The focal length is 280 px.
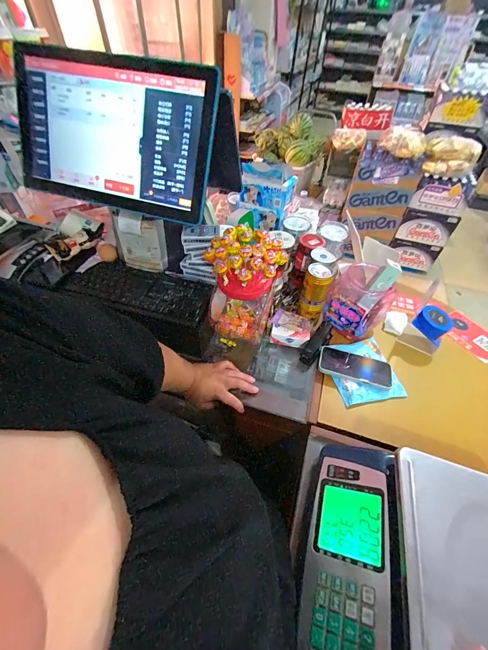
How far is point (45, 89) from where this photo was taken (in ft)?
1.587

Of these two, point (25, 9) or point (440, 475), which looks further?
point (25, 9)

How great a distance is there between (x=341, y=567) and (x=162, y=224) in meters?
0.677

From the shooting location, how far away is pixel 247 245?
1.716ft

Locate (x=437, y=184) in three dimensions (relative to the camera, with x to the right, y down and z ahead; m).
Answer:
(1.386, -1.009, 1.995)

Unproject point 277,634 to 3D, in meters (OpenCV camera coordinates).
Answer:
(0.044, 0.408, 0.367)

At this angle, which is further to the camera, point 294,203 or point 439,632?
point 294,203

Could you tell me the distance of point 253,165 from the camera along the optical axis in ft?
2.376

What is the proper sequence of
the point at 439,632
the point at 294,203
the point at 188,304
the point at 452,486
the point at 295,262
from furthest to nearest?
1. the point at 294,203
2. the point at 295,262
3. the point at 188,304
4. the point at 452,486
5. the point at 439,632

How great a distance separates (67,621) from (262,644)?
348 millimetres

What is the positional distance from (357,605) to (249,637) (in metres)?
0.147

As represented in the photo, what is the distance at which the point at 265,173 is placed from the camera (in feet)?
2.366

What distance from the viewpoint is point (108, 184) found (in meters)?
0.522

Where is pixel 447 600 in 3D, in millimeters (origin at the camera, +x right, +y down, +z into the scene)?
(245, 333, 336)

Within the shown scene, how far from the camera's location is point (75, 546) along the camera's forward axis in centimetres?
16.6

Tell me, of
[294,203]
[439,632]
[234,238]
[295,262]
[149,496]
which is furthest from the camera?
[294,203]

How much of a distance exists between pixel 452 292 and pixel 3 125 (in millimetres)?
2891

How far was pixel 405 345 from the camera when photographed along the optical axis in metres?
0.738

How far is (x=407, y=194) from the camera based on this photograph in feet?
6.796

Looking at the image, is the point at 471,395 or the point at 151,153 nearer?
the point at 151,153

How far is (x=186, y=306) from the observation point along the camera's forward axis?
622 millimetres

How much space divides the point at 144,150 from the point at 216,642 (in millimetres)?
737

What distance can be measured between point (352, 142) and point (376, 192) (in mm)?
535
